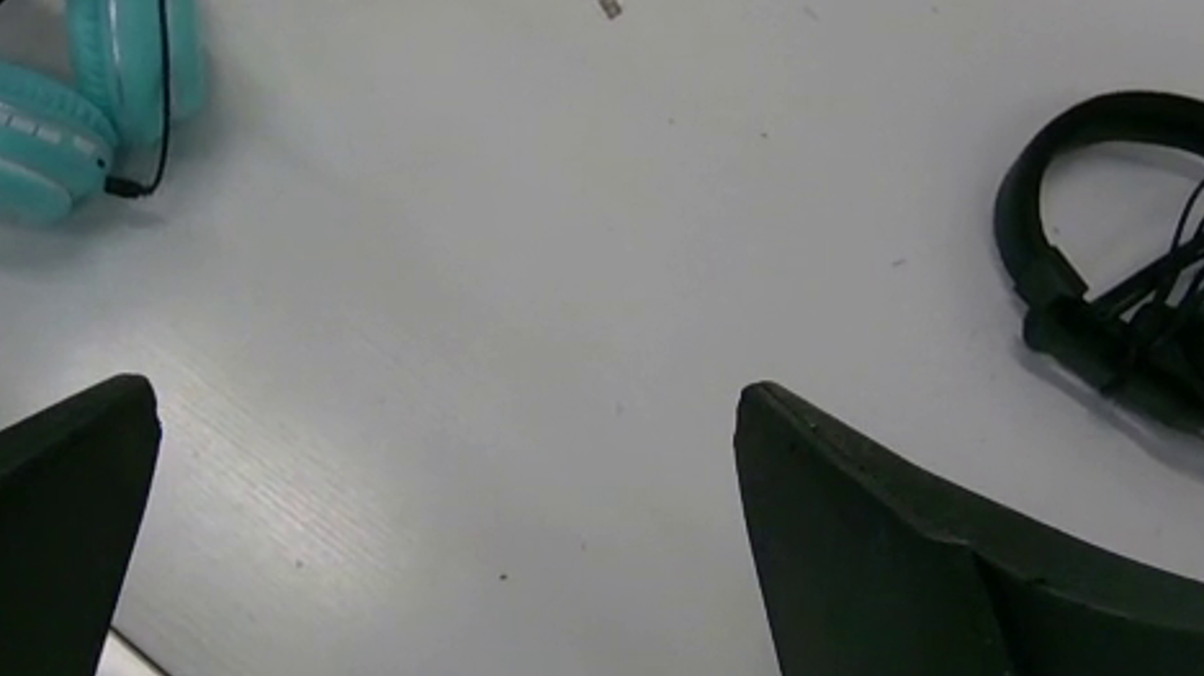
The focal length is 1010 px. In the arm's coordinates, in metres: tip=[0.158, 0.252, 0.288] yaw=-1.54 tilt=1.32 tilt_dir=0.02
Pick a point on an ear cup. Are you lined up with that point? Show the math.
Ear cup: pixel (9, 145)
Where the gripper would land, going straight down: (431, 627)
Gap right in the picture: about -0.176 m
Gap up in the picture: about 0.175 m
Picture right, in the arm's axes = (cos(yaw), sin(yaw)) = (cos(-1.54), sin(-1.54)) = (0.031, -1.000)
Picture up, in the arm's axes = (-sin(yaw), cos(yaw)) = (1.000, 0.031)
Move = gap right * picture right + gap up * picture up = -0.176 * (0.031, -1.000) + 0.175 * (1.000, 0.031) = (0.170, 0.181) m
Target = tip + move = (0.158, 0.252) + (0.170, 0.181) = (0.328, 0.433) m
Distance to move = sqrt(0.170^2 + 0.181^2) = 0.248 m
Lined up (within 0.02 m)? 0.248 >= 0.02, so no
